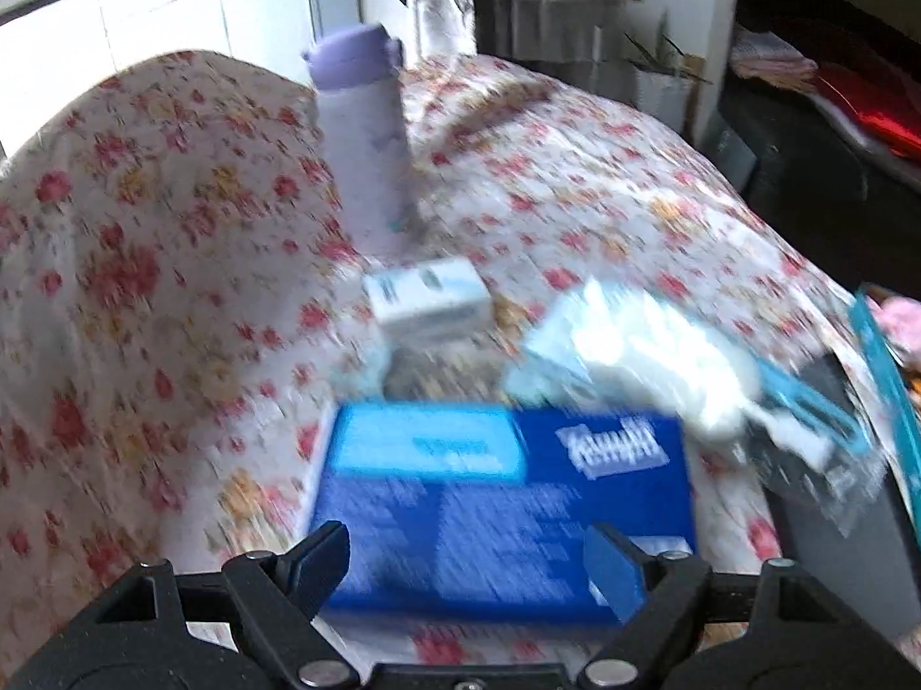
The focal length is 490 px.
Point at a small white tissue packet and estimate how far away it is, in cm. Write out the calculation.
Pixel: (431, 301)
Edge pixels: (373, 312), (488, 291)
Size in the image = √((488 - 373)² + (312 - 291)²) = 117 px
Actual size ≈ 7.0 cm
Distance = focal length · actual size / size in the image = 490 · 7.0 / 117 = 29.3 cm
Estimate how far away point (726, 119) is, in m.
0.852
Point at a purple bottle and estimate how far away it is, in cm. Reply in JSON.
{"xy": [355, 66], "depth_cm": 24.6}
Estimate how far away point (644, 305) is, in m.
0.232
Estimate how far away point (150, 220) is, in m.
0.232
